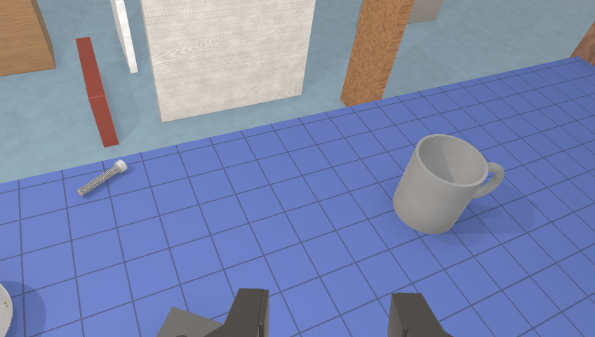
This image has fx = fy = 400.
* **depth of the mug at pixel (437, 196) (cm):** 39
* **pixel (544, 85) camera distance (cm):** 66
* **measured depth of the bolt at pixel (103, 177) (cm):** 42
